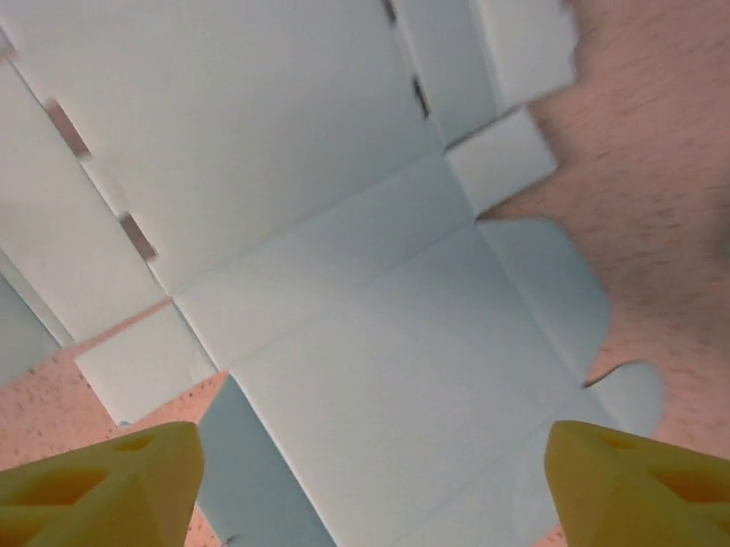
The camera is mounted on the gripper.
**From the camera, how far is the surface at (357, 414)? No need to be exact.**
0.22 m.

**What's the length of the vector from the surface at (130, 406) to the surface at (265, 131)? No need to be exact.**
0.13 m.

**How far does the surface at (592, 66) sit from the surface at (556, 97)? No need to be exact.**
0.03 m.

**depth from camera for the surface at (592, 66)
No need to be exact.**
0.25 m.

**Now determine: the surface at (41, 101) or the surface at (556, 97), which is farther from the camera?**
The surface at (556, 97).

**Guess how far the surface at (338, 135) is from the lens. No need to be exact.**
0.21 m.

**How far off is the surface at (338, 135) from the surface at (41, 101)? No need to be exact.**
0.12 m.

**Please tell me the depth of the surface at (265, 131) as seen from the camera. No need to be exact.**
0.20 m.

